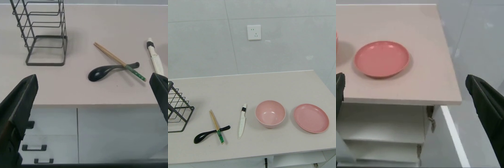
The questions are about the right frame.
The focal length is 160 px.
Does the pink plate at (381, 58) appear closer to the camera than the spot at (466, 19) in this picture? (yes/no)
yes

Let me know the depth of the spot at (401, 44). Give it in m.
roughly 0.577 m

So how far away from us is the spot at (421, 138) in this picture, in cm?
roughly 73.3 cm

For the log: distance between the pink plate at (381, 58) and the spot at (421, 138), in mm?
roughly 417 mm

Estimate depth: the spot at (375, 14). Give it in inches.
roughly 28.3 in

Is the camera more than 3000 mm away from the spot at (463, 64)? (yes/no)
no

